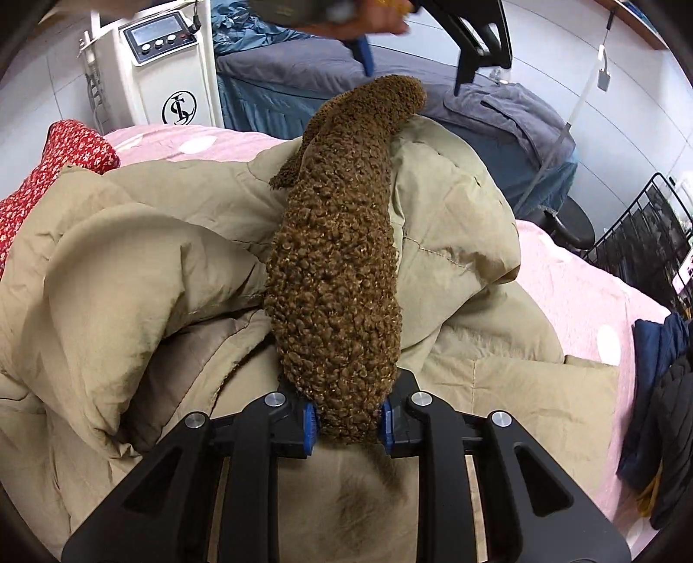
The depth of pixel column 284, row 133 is 102.1 cm.
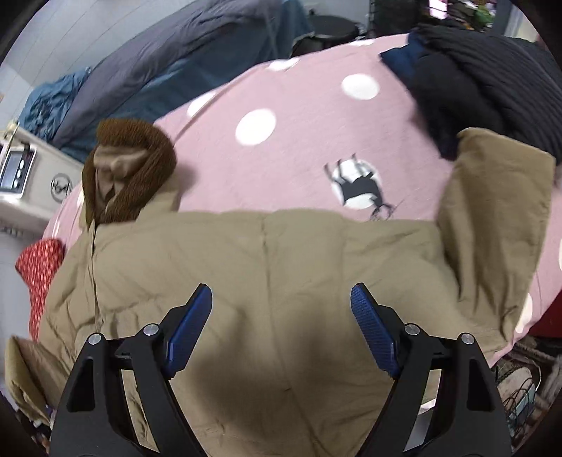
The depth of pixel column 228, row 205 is 31.3 cm.
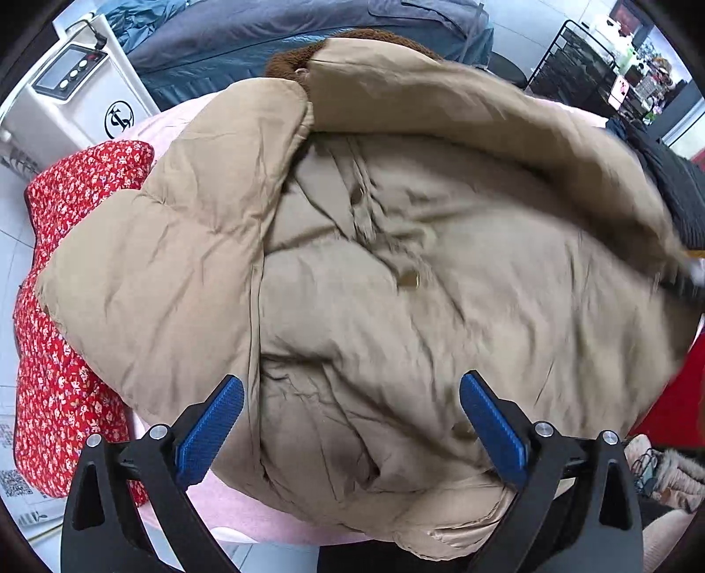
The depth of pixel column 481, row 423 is 8.2 cm.
